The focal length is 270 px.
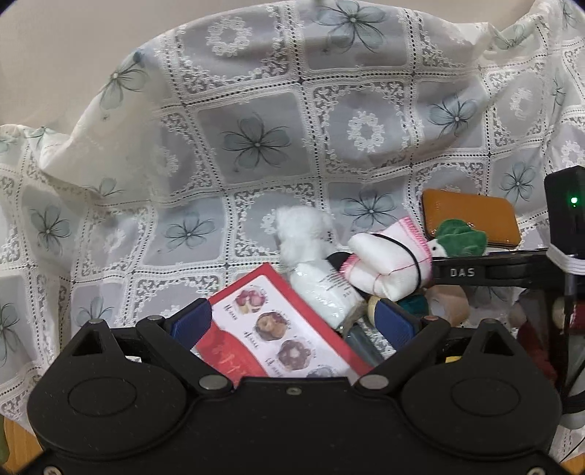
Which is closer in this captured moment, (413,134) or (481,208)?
(413,134)

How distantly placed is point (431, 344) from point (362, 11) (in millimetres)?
291

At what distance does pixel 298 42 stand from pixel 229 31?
0.068 metres

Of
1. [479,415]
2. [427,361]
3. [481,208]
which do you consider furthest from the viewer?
[481,208]

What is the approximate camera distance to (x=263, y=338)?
0.198m

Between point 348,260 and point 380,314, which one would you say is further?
point 348,260

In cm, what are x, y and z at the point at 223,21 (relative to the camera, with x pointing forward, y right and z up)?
(19.9, -6.9, 21.3)

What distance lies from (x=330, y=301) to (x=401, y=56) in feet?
0.833

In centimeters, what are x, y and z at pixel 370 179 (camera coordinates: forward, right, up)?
(32.6, 9.5, 7.3)

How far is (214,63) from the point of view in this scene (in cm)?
21.6

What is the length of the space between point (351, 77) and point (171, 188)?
26.2 cm

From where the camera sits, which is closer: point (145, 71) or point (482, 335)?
point (482, 335)

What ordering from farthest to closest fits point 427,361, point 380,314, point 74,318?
point 74,318
point 380,314
point 427,361

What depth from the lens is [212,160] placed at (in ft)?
0.991

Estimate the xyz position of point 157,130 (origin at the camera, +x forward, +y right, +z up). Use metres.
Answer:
(0.262, -0.154, 0.121)

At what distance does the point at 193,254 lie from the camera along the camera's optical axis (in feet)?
1.069

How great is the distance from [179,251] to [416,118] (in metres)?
0.336

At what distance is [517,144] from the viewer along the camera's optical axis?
0.872 ft

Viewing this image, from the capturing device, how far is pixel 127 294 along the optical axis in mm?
285

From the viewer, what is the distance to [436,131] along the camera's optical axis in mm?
282

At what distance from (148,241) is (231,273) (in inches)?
5.58

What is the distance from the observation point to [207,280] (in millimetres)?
300

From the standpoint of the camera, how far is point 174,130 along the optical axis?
0.266m
